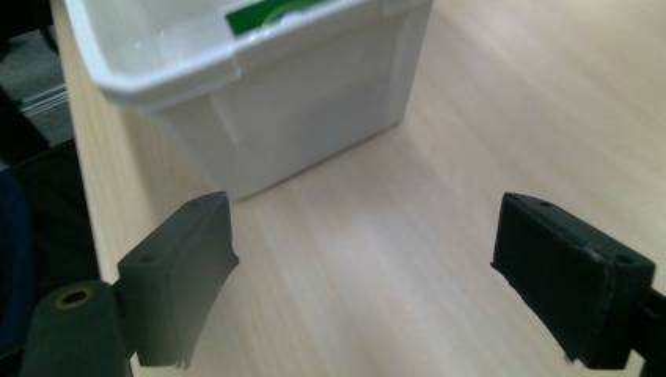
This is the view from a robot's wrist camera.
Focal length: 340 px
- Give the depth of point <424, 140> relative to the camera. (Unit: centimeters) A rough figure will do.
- I'd estimate 26 cm.
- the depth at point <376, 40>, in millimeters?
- Its depth is about 175 mm.
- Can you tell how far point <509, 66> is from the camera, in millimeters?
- The depth is 286 mm.
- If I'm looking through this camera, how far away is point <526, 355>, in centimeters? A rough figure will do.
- Its depth is about 19 cm.
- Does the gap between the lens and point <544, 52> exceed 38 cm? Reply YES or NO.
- NO
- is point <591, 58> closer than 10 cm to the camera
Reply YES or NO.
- NO
